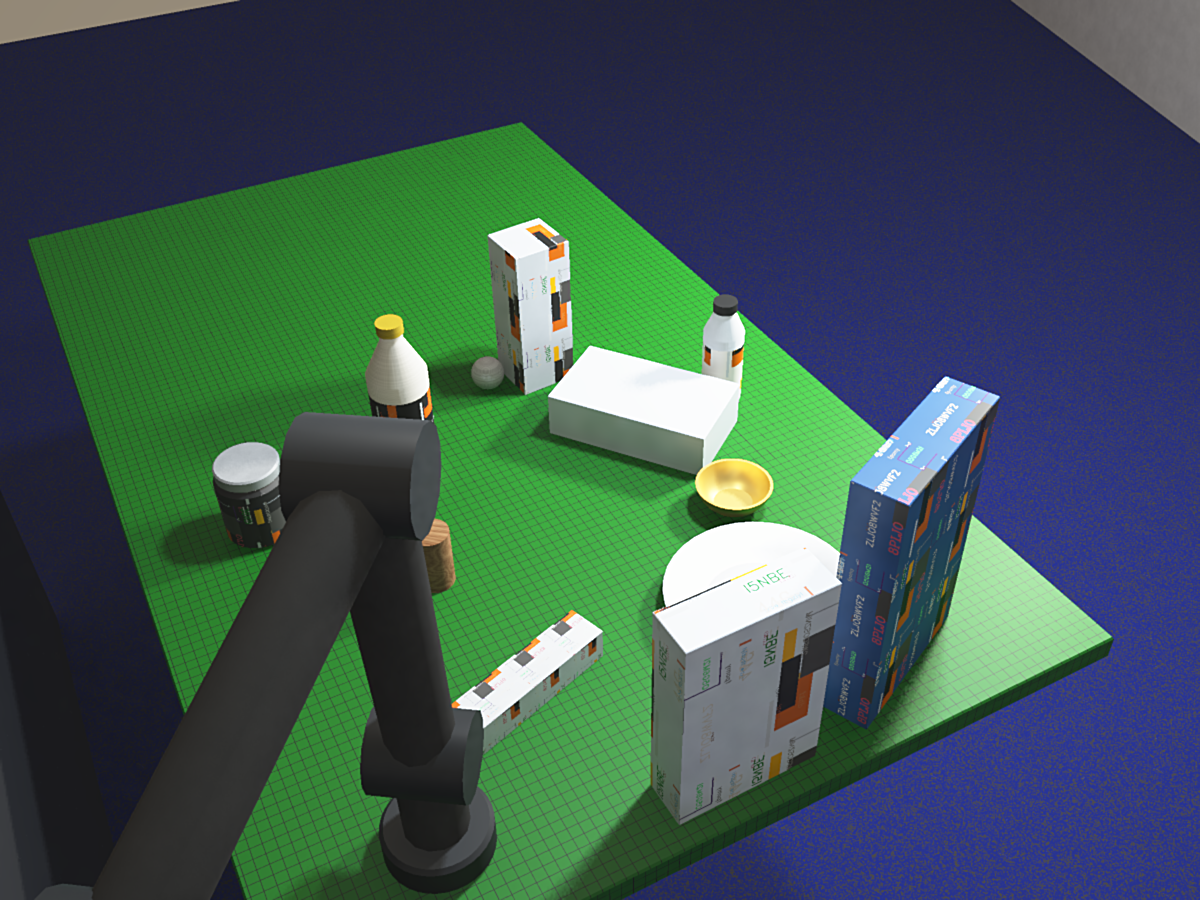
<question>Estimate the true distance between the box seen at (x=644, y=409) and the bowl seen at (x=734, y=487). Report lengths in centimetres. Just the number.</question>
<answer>14</answer>
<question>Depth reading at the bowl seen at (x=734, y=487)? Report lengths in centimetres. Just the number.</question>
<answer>143</answer>
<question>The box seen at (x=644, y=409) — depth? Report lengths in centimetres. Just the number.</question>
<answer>146</answer>
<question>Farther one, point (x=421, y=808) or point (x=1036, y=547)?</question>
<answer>point (x=1036, y=547)</answer>
